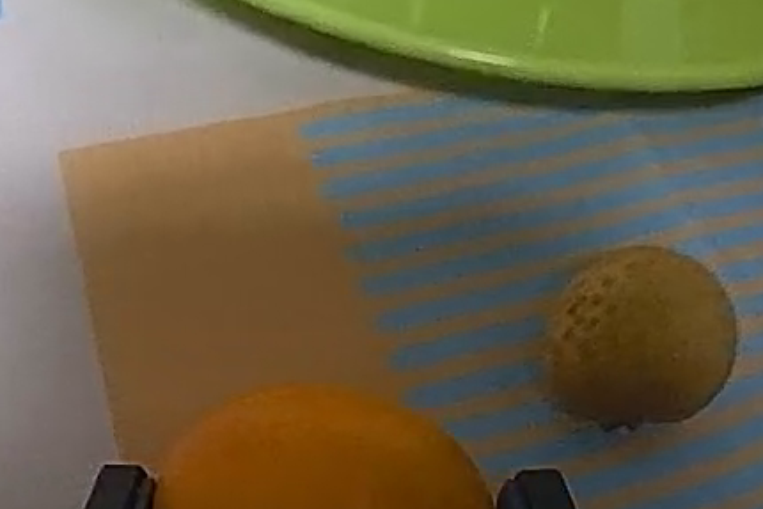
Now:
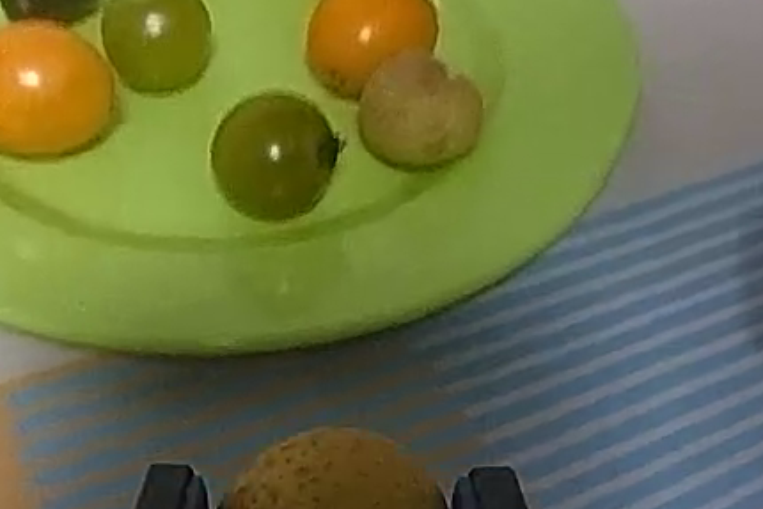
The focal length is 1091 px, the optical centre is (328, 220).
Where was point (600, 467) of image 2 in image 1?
out of view
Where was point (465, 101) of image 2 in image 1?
out of view
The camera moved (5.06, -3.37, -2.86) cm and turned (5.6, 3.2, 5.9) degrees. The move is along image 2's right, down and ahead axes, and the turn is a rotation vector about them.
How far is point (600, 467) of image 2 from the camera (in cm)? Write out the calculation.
Same point in image 1: out of view, so can't triangulate
Estimated depth ≈ 20.9 cm
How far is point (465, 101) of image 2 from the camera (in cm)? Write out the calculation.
Same point in image 1: out of view, so can't triangulate
Estimated depth ≈ 24.9 cm
